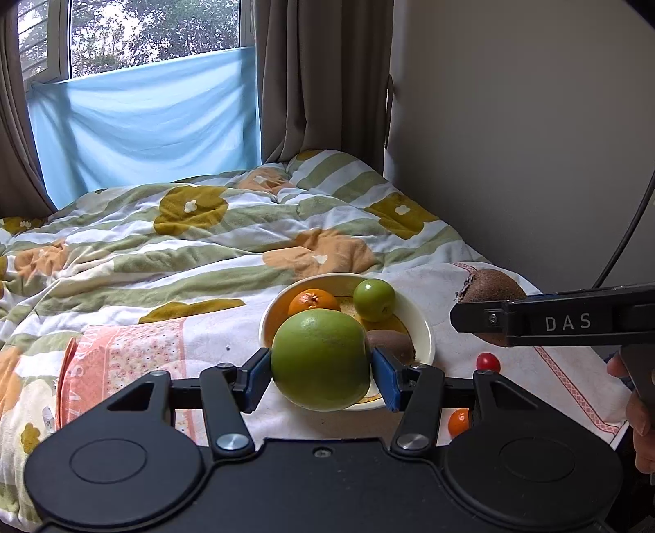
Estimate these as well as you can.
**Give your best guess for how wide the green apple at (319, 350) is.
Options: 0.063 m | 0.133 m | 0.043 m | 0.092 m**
0.043 m

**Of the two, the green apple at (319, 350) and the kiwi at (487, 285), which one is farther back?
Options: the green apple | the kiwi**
the kiwi

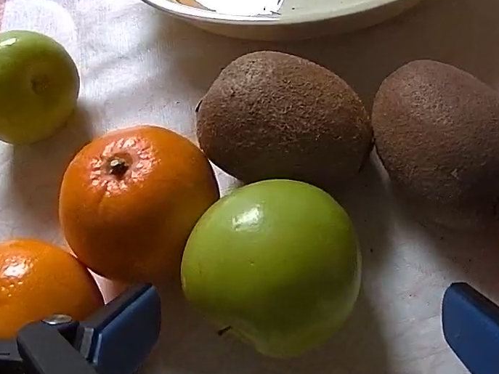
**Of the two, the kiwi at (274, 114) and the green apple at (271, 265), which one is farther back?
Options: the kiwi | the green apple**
the kiwi

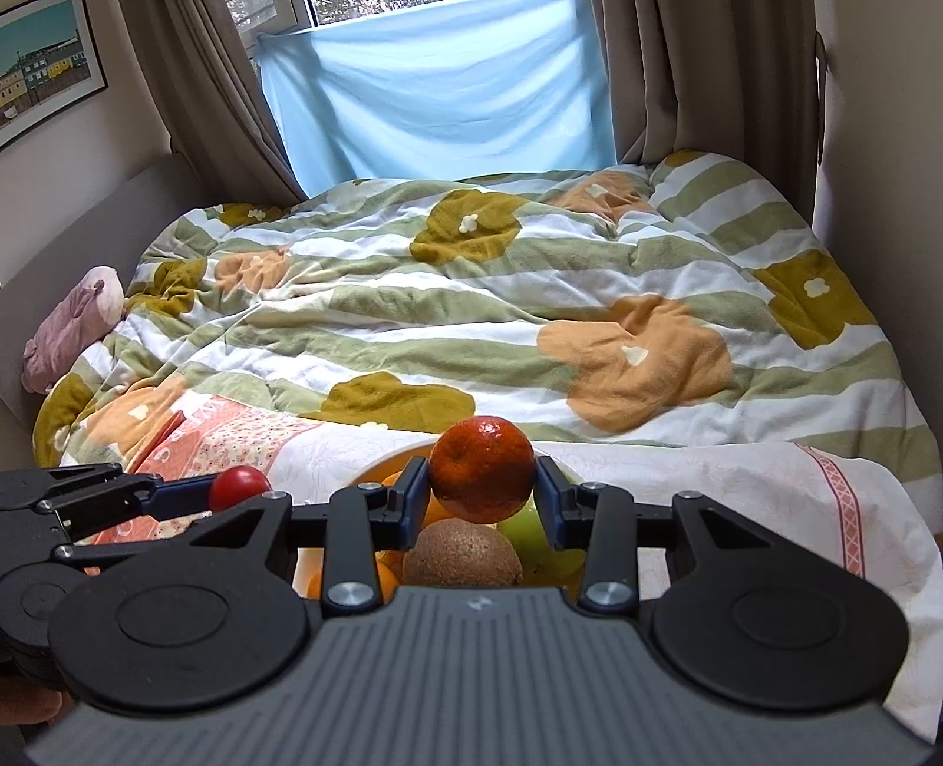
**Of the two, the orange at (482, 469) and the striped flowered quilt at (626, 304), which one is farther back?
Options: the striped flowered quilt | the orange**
the striped flowered quilt

